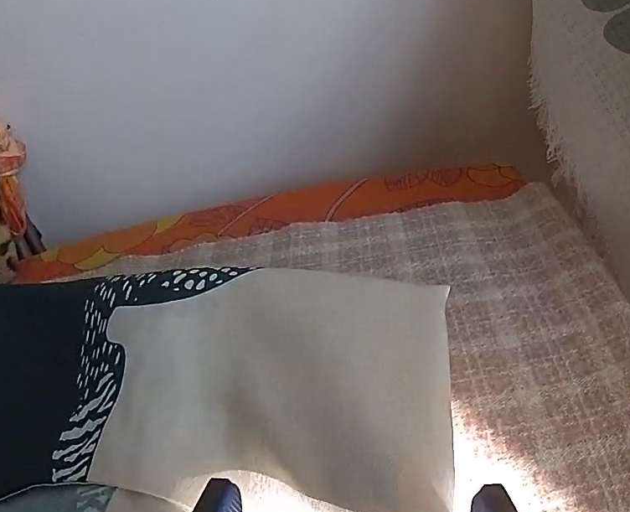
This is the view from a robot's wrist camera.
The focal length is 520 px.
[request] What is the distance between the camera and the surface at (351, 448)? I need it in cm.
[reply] 16.1 cm
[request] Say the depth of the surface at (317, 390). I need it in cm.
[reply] 18.5 cm
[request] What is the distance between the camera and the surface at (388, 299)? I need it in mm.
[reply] 218 mm
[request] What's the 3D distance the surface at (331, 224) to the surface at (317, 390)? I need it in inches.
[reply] 8.7 in
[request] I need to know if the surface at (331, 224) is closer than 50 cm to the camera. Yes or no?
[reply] yes
